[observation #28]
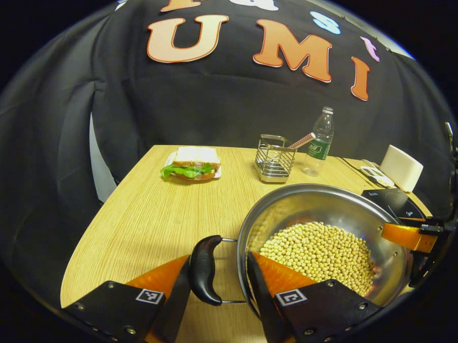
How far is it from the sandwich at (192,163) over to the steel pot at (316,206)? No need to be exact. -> ~263 millimetres
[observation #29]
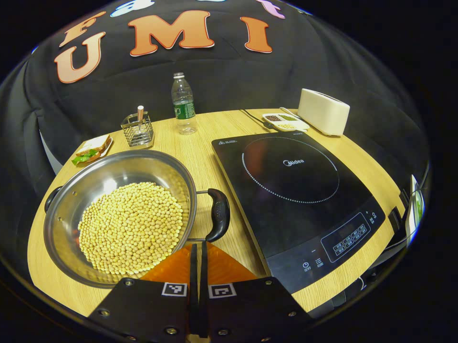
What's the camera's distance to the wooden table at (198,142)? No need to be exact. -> ~424 millimetres
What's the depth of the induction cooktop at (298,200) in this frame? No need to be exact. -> ~204 millimetres
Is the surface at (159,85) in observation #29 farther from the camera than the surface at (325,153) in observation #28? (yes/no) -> yes
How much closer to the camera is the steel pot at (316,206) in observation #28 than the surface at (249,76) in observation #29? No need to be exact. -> 334 millimetres
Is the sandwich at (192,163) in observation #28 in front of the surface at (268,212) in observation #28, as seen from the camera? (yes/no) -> no
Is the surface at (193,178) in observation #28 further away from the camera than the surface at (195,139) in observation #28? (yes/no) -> no
